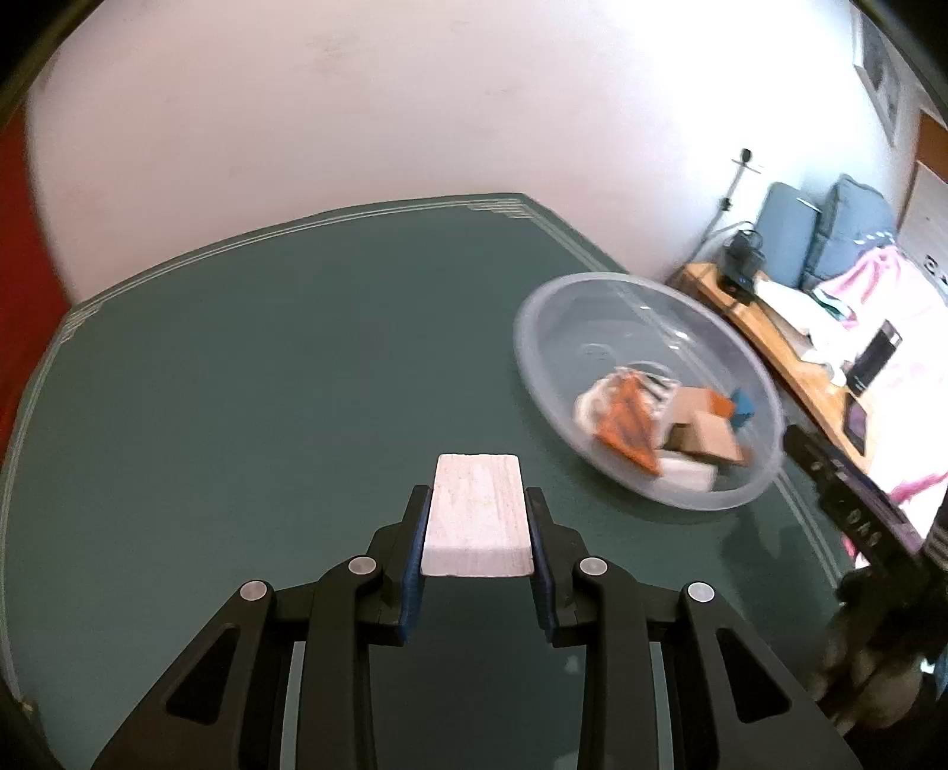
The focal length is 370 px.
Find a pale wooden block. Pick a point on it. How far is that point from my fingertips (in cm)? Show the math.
Where the fingertips would meet: at (473, 496), depth ~ 13.1 cm
Pale wooden block: at (479, 533), depth ~ 9.5 cm
Forward = object depth - fingertip depth = 9.5 - 13.1 = -3.6 cm
Right of the fingertips ~ 0.2 cm
Down from the fingertips ~ 0.1 cm
Distance = sqrt(forward**2 + right**2 + down**2) = sqrt((-3.6)**2 + 0.2**2 + 0.1**2) = 3.6 cm
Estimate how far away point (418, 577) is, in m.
0.08
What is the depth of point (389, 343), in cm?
26.8
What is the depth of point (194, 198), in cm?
33.4
